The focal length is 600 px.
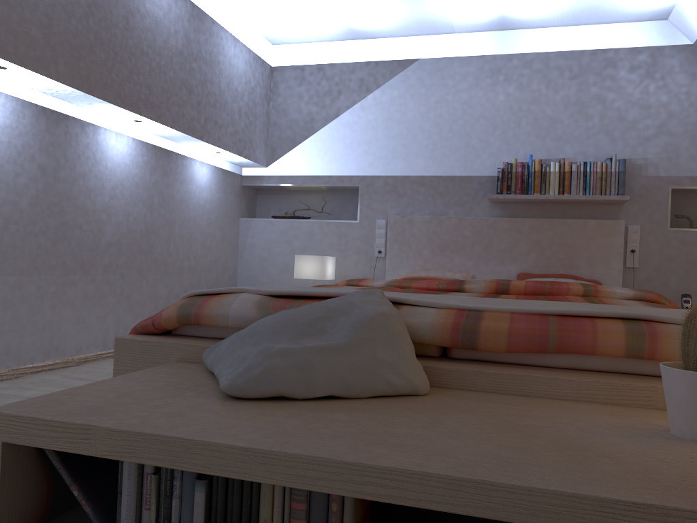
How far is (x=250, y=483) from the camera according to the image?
1.05 metres

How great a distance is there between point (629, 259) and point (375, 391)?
3.39 meters

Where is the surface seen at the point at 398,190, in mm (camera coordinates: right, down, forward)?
(385, -548, 4647)

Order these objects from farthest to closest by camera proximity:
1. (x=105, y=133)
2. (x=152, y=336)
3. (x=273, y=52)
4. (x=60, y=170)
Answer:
(x=273, y=52), (x=105, y=133), (x=60, y=170), (x=152, y=336)

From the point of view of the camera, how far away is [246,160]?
4.65 m

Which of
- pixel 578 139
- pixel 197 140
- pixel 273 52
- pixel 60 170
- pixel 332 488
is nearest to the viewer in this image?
pixel 332 488

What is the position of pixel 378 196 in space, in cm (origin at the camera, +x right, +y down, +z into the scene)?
(23, -51, 469)

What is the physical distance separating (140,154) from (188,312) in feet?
7.20

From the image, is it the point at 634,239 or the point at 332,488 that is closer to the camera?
the point at 332,488

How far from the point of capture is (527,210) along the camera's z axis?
438 centimetres

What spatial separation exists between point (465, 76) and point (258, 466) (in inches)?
161

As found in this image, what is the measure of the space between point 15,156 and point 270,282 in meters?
2.41

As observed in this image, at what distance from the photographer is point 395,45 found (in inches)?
184

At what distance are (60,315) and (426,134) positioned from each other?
9.32 feet

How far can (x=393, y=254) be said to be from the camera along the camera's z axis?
4546mm

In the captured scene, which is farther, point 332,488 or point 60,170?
point 60,170

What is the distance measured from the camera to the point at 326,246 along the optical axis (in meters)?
4.80

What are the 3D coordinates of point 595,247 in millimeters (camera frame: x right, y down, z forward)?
(1700, -96, 4148)

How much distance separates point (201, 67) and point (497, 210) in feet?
7.51

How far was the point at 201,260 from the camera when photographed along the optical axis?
446 cm

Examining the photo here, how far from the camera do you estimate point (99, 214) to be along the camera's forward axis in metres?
3.37

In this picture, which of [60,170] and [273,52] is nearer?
[60,170]

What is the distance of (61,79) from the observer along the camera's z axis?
276 centimetres
